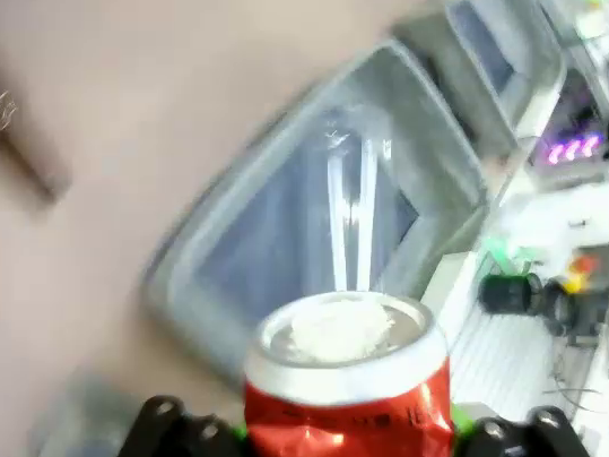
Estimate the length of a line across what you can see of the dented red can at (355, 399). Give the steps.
Real size ~ 5.2 cm
Edges: (246, 406), (449, 394)
Apparent size = sqrt((449 - 246)**2 + (406 - 394)**2) = 203 px
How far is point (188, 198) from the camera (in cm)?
33.3
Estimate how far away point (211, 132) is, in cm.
34.5
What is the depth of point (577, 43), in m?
1.149
